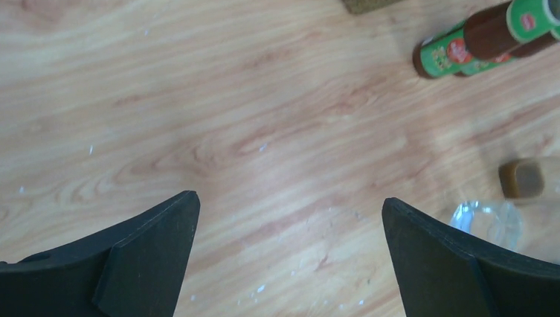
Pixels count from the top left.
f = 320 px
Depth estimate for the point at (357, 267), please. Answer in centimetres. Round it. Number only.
38
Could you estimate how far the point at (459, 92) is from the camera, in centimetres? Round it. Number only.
43
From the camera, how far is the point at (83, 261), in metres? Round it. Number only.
0.07
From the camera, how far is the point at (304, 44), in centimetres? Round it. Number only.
37
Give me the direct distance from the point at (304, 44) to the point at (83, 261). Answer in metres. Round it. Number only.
0.34
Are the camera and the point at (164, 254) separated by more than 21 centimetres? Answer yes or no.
no
